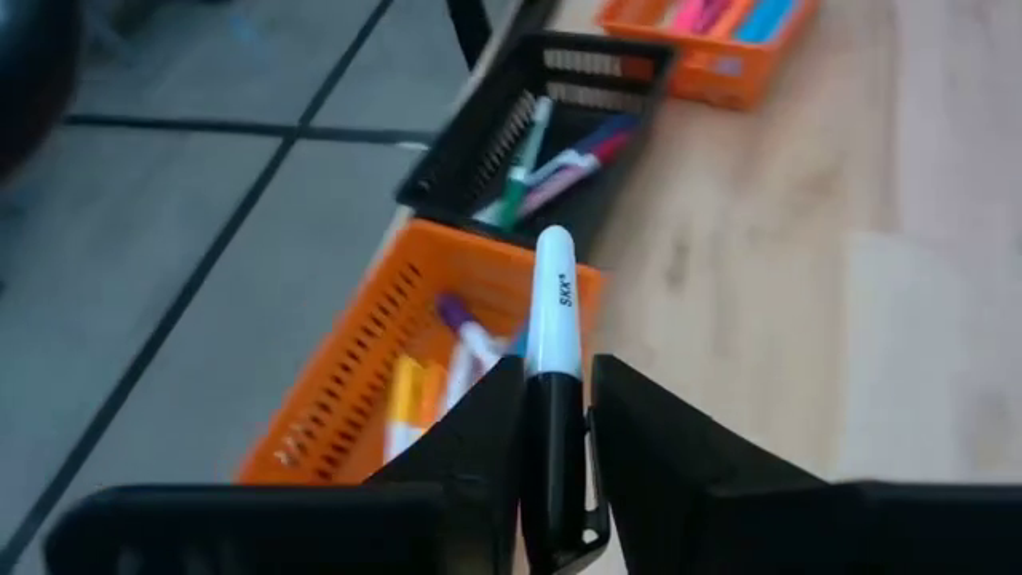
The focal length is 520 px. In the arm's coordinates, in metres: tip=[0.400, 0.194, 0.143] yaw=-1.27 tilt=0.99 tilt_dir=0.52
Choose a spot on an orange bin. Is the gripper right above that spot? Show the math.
Orange bin: at (361, 355)
Where the gripper would land: (562, 382)
Gap right in the image ≈ -0.126 m
Gap up in the image ≈ 0.077 m
Image right, in the arm's axes = (cos(yaw), sin(yaw)) = (cos(-1.27), sin(-1.27)) = (0.296, -0.955)
Image up, in the arm's axes = (-sin(yaw), cos(yaw)) = (0.955, 0.296)
Move = gap right * image right + gap up * image up = -0.126 * (0.296, -0.955) + 0.077 * (0.955, 0.296) = (0.036, 0.143) m
Goal = tip + move = (0.400, 0.194) + (0.036, 0.143) = (0.436, 0.337) m
Distance to move = sqrt(0.036^2 + 0.143^2) = 0.147 m
Lined up (within 0.02 m)? 0.147 >= 0.02, so no
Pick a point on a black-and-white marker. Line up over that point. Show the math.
Black-and-white marker: at (553, 312)
Where the gripper would land: (562, 382)
Gap right in the image ≈ 0.002 m
Gap up in the image ≈ 0.011 m
Image right, in the arm's axes = (cos(yaw), sin(yaw)) = (cos(-1.27), sin(-1.27)) = (0.296, -0.955)
Image up, in the arm's axes = (-sin(yaw), cos(yaw)) = (0.955, 0.296)
Move = gap right * image right + gap up * image up = 0.002 * (0.296, -0.955) + 0.011 * (0.955, 0.296) = (0.011, 0.001) m
Goal = tip + move = (0.400, 0.194) + (0.011, 0.001) = (0.411, 0.195) m
Distance to move = sqrt(0.011^2 + 0.001^2) = 0.011 m
Lined up before the move (within 0.02 m)? 0.011 < 0.02, so yes
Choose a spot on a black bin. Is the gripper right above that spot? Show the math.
Black bin: at (535, 130)
Where the gripper would land: (562, 382)
Gap right in the image ≈ -0.035 m
Gap up in the image ≈ 0.239 m
Image right, in the arm's axes = (cos(yaw), sin(yaw)) = (cos(-1.27), sin(-1.27)) = (0.296, -0.955)
Image up, in the arm's axes = (-sin(yaw), cos(yaw)) = (0.955, 0.296)
Move = gap right * image right + gap up * image up = -0.035 * (0.296, -0.955) + 0.239 * (0.955, 0.296) = (0.218, 0.104) m
Goal = tip + move = (0.400, 0.194) + (0.218, 0.104) = (0.618, 0.298) m
Distance to move = sqrt(0.218^2 + 0.104^2) = 0.242 m
Lined up (within 0.02 m)? 0.242 >= 0.02, so no
